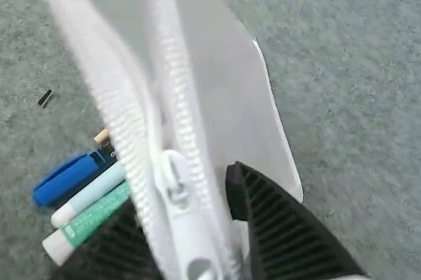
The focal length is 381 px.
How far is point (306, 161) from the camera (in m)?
0.282
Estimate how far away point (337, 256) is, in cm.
8.9
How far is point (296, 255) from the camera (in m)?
0.090
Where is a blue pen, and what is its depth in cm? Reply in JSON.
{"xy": [69, 177], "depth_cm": 23.3}
